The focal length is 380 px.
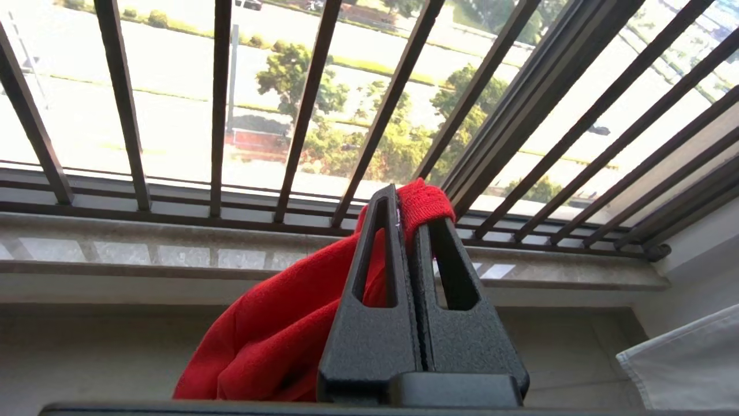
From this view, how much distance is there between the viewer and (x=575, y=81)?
25.41 inches

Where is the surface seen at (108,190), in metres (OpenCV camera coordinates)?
(-0.518, -0.046, 0.733)

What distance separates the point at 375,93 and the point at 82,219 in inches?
24.80

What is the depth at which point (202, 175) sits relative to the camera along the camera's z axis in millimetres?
766

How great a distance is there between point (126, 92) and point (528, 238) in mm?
980

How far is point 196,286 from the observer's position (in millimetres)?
831

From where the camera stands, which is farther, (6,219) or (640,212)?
(640,212)

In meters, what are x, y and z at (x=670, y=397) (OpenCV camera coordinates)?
(0.579, 0.356, 0.717)

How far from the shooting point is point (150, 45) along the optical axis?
1.675 feet

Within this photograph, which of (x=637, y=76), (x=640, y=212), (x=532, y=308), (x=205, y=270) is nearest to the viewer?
(x=637, y=76)

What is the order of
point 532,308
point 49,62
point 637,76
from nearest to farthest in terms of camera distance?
point 49,62 → point 637,76 → point 532,308

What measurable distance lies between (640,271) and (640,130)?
26.83 inches

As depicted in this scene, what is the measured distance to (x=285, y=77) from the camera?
1.892ft

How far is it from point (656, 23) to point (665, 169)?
0.470 m

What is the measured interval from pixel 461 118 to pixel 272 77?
32.6 cm

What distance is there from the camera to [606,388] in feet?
4.054

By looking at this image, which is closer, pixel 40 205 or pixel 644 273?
pixel 40 205

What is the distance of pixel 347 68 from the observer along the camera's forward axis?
23.00 inches

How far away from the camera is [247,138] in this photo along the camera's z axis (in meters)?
0.678

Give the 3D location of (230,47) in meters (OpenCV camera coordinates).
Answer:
(-0.190, -0.226, 0.506)

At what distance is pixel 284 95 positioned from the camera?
1.983 ft

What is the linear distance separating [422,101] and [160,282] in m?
0.661

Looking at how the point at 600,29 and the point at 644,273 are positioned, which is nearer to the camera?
the point at 600,29
